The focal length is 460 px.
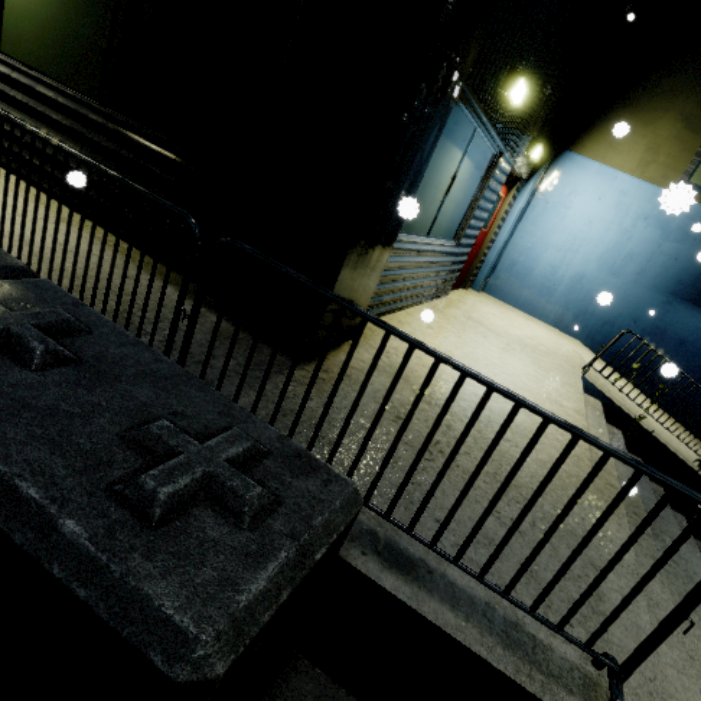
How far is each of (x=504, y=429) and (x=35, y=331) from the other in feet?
6.18

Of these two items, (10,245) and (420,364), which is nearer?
(10,245)

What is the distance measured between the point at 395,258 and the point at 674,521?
17.8 feet

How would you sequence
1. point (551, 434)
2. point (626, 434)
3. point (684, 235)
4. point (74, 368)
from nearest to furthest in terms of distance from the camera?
1. point (74, 368)
2. point (551, 434)
3. point (626, 434)
4. point (684, 235)

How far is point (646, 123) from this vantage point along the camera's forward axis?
30.3ft

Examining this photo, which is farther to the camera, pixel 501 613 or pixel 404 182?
pixel 404 182

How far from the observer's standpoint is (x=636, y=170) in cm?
946

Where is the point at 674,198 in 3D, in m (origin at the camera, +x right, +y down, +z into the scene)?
(1.88, -0.88, 2.59)

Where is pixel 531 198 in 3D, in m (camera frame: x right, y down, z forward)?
(4.16, -3.46, 10.42)

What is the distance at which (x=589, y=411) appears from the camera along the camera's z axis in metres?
6.57

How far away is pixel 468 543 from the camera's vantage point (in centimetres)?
197

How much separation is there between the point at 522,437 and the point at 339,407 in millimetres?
1852

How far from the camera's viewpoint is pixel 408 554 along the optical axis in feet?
7.29

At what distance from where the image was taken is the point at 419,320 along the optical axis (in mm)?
6318

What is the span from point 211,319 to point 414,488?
6.96ft

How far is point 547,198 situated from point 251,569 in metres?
10.9

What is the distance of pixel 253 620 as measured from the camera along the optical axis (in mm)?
1230

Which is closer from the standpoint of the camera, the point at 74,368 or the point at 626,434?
the point at 74,368

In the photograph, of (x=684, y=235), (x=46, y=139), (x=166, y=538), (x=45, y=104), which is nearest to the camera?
(x=166, y=538)

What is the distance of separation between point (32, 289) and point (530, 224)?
407 inches

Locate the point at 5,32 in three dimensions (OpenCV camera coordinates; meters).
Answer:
(-3.41, -3.16, 4.94)

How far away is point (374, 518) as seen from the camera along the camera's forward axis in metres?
2.37

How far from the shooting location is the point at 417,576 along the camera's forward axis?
83.2 inches
